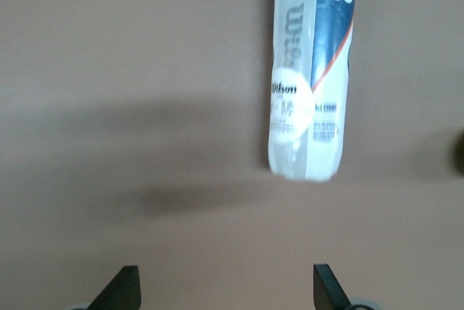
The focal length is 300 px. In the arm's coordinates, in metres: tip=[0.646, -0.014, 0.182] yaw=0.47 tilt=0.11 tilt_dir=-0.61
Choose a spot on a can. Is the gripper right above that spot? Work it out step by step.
Can: at (309, 76)
Where the gripper would land: (227, 181)
Error right in the image ≈ 0.074 m
Error up in the image ≈ 0.110 m
Image right, in the arm's axes = (cos(yaw), sin(yaw)) = (cos(0.47), sin(0.47)) = (0.892, 0.453)
Image up, in the arm's axes = (-sin(yaw), cos(yaw)) = (-0.453, 0.892)
Move = error right · image right + error up · image up = 0.074 · (0.892, 0.453) + 0.110 · (-0.453, 0.892) = (0.016, 0.132) m
Goal = tip + move = (0.646, -0.014) + (0.016, 0.132) = (0.662, 0.118) m
Distance to move = √(0.016² + 0.132²) = 0.133 m
Lined up (within 0.02 m)? 0.133 ≥ 0.02, so no
